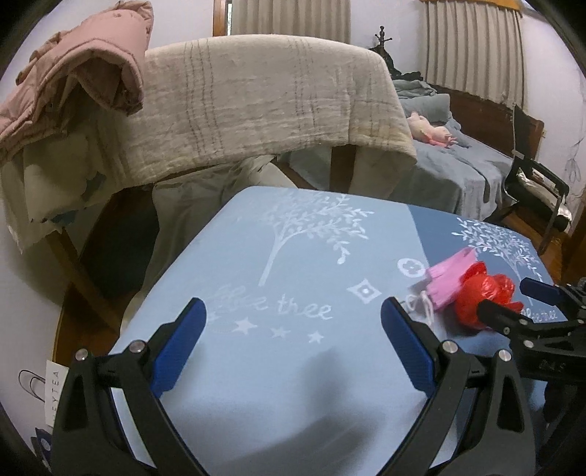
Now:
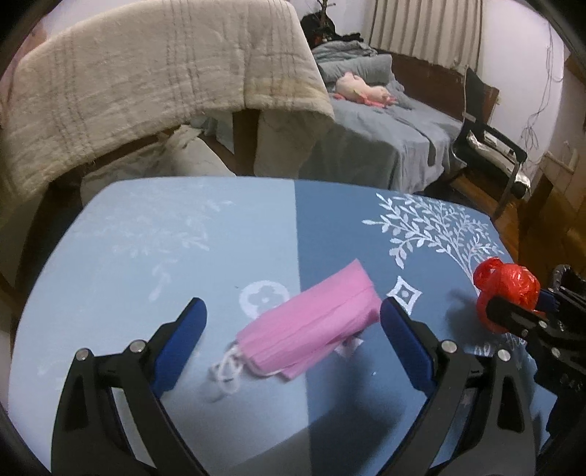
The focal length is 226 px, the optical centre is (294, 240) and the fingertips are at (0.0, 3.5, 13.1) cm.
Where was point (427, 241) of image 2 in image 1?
[488, 248]
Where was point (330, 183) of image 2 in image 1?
[425, 208]
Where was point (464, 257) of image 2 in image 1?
[512, 261]
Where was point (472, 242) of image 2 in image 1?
[517, 253]
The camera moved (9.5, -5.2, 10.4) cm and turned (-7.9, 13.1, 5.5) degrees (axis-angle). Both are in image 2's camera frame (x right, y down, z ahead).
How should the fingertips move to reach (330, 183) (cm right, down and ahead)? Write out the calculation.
Match in image 1: (425, 208)
Lens distortion: too large to triangulate
Depth by eye ≈ 24.6 cm
Right of the camera ≈ 4.1 cm
Down from the camera ≈ -6.4 cm
Offset = (right, down, depth) - fingertips = (4.1, -6.4, 24.6) - (0.0, 3.5, 13.1) = (4.1, -9.9, 11.5) cm
Between the fingers? no
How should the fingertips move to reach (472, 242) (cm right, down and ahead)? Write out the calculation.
Match in image 1: (517, 253)
Lens distortion: too large to triangulate
Depth by eye ≈ 21.2 cm
Right of the camera ≈ 21.7 cm
Down from the camera ≈ 0.2 cm
Offset = (right, down, depth) - fingertips = (21.7, 0.2, 21.2) - (0.0, 3.5, 13.1) = (21.7, -3.3, 8.1) cm
Between the fingers? no
